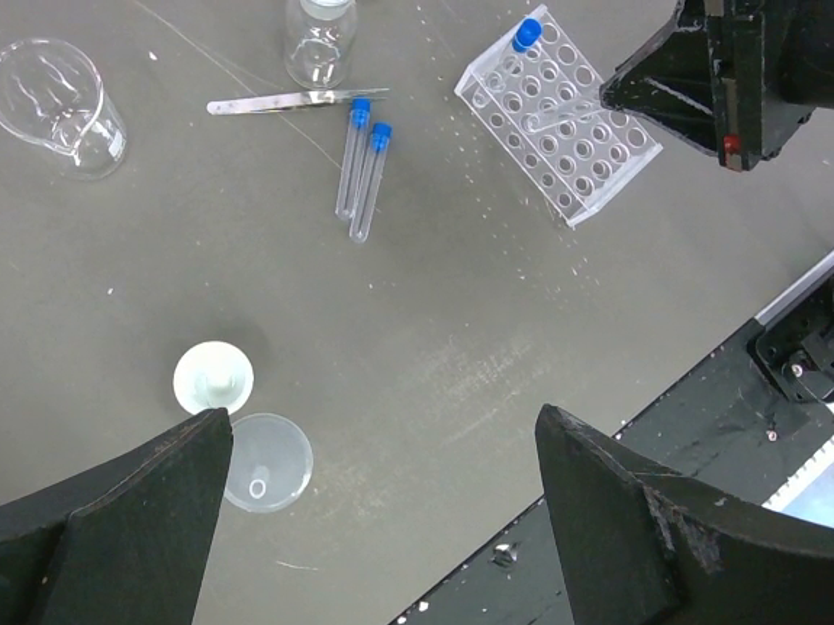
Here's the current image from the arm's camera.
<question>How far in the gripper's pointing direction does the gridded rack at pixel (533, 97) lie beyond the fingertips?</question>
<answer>13 inches.</answer>
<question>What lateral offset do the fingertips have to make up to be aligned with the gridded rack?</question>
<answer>Right 4 inches.</answer>
